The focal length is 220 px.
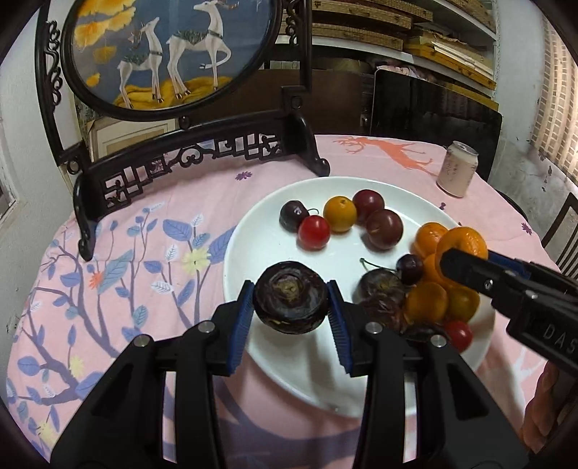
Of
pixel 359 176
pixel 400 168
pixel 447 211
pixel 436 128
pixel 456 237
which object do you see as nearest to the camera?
pixel 456 237

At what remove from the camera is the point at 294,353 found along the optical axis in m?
0.137

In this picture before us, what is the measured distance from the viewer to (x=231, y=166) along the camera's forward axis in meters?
0.355

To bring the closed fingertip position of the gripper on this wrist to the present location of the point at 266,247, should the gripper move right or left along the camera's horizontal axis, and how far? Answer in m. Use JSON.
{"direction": "left", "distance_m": 0.020}

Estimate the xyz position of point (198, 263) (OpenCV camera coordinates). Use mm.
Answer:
(-88, 34, 204)

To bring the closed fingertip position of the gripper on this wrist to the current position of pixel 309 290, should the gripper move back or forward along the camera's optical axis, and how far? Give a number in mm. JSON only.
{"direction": "back", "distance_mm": 23}

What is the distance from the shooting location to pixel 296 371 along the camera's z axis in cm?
11.9

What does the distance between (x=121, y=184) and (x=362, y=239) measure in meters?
0.335

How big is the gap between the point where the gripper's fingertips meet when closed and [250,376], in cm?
7.5

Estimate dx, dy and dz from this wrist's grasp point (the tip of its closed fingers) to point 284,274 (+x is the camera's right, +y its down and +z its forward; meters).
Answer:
(-0.002, -0.011, -0.017)

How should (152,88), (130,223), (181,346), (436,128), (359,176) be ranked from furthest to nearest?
(436,128), (359,176), (130,223), (152,88), (181,346)

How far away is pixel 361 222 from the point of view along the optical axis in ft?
0.771

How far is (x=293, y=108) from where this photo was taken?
0.320m

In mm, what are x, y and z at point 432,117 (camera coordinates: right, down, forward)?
(731, -567, 852)

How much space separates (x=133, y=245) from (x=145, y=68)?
0.223 m

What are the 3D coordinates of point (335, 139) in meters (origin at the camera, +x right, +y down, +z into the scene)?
(0.104, -0.200, 0.460)

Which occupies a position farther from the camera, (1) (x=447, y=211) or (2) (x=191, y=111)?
(1) (x=447, y=211)

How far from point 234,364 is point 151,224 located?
239 millimetres

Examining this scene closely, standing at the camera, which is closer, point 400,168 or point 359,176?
point 359,176

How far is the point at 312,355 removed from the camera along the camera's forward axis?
0.452ft

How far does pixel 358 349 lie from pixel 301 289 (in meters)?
0.045

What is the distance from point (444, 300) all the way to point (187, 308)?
21.1cm

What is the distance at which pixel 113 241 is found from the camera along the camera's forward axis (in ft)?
0.739

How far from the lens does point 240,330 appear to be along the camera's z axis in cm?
8.3

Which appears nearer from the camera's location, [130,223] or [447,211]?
[130,223]

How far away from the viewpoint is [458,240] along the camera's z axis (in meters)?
0.116

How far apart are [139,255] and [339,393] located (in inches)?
9.37
